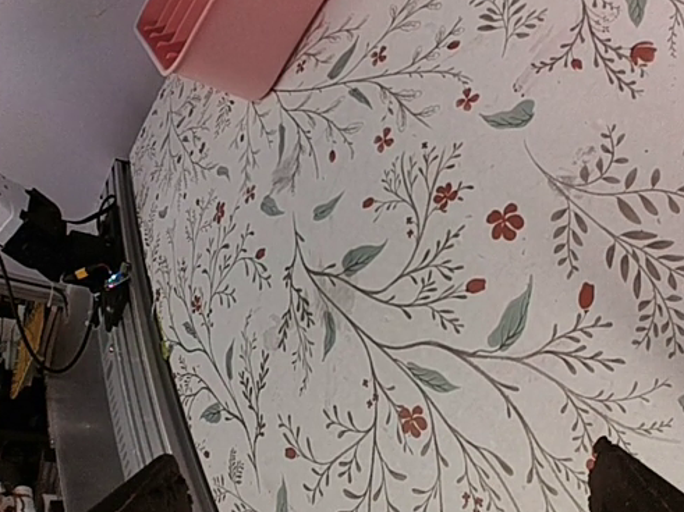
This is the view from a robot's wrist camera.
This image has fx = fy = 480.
Q1. My camera shows the pink tray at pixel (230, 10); should I move up or down in this frame to point straight at it?
A1. Up, in its own frame.

Q2. Tell me if the pink tray is further right than the fingers.
A2. No

Q3. Would the pink tray remain out ahead of the end effector after it moves 130 millimetres forward?
A3. Yes

